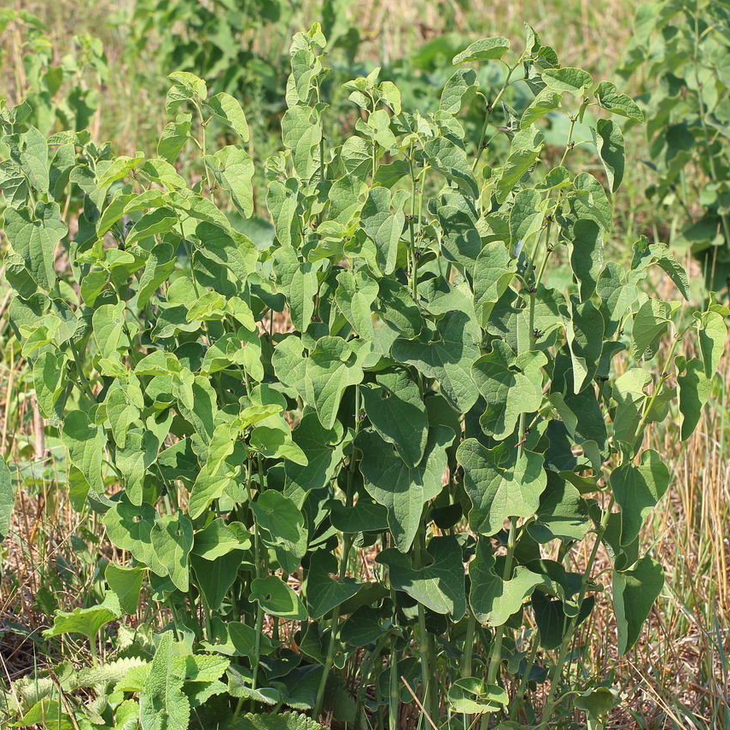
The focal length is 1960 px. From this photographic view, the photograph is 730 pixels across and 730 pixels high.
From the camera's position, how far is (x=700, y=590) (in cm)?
469

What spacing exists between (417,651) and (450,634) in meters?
0.22

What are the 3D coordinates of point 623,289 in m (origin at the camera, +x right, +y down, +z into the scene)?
(0.38, -0.11, 2.88)

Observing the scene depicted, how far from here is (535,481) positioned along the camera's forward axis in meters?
2.81

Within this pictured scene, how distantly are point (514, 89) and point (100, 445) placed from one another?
6796mm

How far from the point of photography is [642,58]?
22.4 ft

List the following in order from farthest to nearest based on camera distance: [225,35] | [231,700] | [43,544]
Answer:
[225,35]
[43,544]
[231,700]

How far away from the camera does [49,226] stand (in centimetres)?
316

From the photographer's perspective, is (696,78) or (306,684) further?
(696,78)

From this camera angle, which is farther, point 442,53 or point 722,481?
point 442,53

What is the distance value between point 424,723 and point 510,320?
845 mm

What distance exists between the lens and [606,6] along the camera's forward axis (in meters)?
11.5

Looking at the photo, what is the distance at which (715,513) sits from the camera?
16.2ft

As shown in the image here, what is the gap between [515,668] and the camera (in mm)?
3074

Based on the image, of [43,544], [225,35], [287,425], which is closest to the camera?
[287,425]

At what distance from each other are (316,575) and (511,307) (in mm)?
543

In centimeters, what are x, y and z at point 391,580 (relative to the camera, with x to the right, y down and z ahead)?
(4, 33, 302)

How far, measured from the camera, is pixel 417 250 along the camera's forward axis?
304 centimetres

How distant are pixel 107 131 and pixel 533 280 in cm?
628

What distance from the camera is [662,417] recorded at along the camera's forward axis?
118 inches

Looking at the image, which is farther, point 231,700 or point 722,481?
point 722,481

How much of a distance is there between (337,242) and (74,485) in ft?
2.37

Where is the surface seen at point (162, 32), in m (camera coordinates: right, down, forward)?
(-0.88, -1.45, 8.56)
